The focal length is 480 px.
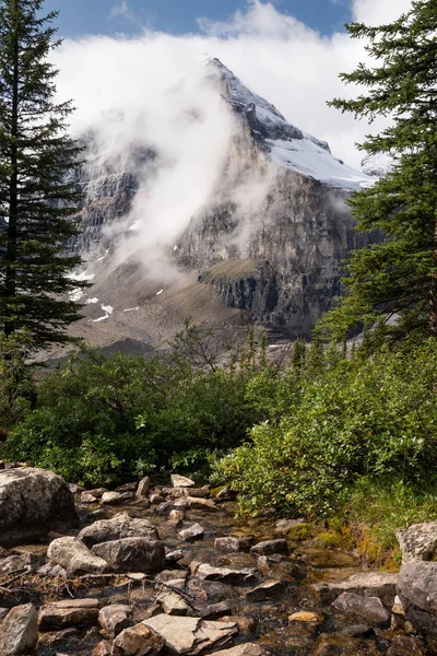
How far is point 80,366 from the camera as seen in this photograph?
47.1 ft

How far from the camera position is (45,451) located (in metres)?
12.1

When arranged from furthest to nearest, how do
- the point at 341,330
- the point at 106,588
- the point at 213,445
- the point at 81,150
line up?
the point at 81,150
the point at 341,330
the point at 213,445
the point at 106,588

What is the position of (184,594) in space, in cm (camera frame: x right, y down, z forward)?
(-42, 322, 575)

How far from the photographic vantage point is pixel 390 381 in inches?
336

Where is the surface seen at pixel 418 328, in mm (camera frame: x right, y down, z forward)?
(7121, 19, 16875)

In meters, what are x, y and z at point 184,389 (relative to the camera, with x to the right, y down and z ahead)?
(-1.05, 1.88, 14.44)

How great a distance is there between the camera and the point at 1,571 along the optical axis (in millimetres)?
6195

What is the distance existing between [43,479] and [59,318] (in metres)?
15.0

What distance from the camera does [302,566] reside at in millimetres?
6840

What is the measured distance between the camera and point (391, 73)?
50.6 ft

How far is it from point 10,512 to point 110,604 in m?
2.92

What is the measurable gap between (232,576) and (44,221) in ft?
66.4

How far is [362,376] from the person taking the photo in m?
9.48

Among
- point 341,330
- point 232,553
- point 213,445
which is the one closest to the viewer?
point 232,553

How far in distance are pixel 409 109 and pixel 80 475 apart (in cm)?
1490

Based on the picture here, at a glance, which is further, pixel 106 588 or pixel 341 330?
pixel 341 330

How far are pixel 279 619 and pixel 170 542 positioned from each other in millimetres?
2888

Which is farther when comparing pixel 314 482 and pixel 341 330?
pixel 341 330

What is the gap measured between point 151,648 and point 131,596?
1.45m

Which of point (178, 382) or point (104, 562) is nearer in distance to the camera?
point (104, 562)

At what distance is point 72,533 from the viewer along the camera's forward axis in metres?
8.07

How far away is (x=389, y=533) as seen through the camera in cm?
670
